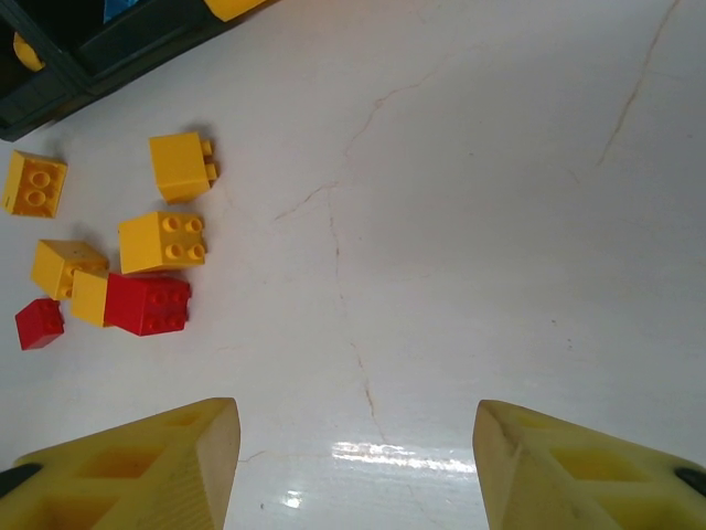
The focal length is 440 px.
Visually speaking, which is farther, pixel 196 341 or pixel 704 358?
pixel 196 341

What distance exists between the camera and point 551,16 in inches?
6.82

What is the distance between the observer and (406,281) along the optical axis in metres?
0.20

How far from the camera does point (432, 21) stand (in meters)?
0.20

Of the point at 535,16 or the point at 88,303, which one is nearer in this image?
the point at 535,16

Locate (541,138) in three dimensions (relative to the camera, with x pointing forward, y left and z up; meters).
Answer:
(0.175, -0.077, 0.051)

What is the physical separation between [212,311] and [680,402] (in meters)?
0.23

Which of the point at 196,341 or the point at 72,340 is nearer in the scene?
the point at 196,341

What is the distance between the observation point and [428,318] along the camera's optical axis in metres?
0.20

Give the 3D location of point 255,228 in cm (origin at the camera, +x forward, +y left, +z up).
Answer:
(25.1, 5.5, 2.1)

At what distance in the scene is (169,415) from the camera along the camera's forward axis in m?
0.08

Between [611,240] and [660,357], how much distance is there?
0.149 ft

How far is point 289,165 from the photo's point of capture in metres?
0.24

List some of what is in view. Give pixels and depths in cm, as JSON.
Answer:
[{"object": "loose bricks", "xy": [162, 241], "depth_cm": 24.7}]

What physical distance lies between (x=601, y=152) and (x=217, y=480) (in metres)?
0.17

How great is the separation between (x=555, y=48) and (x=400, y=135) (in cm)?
7.2

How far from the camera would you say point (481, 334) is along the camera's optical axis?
7.35 inches

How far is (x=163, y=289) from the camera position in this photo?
0.26 m
